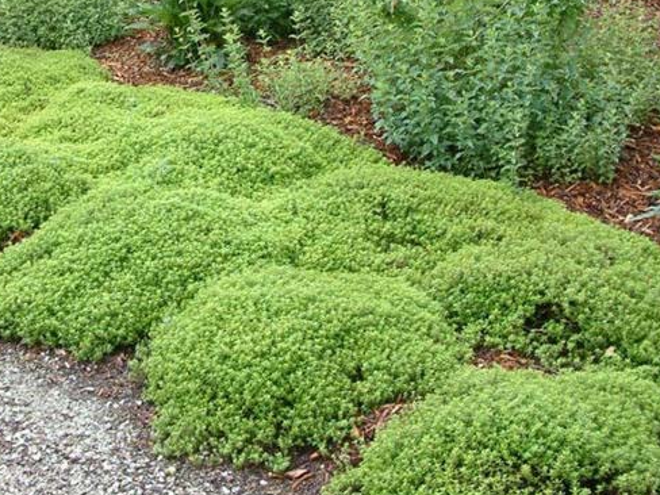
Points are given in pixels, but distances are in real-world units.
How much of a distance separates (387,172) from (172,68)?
2.48m

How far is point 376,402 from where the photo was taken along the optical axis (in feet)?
15.1

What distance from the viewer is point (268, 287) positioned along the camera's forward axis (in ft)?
16.9

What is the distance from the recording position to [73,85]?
24.3 ft

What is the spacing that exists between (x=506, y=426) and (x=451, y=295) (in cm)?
105

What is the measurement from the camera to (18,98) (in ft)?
24.3

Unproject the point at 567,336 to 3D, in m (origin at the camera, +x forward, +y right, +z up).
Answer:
(4.90, 1.08, -0.40)

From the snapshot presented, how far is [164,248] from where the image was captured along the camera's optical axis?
18.1ft

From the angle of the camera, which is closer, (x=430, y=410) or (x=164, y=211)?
(x=430, y=410)

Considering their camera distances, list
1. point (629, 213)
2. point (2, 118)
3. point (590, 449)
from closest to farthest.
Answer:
point (590, 449) < point (629, 213) < point (2, 118)

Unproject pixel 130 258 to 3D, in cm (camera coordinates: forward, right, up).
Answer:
(549, -102, -6)

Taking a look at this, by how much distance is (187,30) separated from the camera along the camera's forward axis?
7625 millimetres

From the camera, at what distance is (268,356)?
187 inches

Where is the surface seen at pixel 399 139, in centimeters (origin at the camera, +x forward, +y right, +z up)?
(642, 41, 64)

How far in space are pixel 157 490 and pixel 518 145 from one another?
2.91m

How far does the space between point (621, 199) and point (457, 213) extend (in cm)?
100

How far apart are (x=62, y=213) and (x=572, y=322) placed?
2.85 metres

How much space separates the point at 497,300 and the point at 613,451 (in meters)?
1.16

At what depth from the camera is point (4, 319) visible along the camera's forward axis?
534 centimetres

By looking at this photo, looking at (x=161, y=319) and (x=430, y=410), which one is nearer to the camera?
(x=430, y=410)

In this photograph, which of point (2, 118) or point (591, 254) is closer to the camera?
point (591, 254)

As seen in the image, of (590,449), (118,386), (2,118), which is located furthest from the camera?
(2,118)

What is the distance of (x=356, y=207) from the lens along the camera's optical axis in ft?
19.1
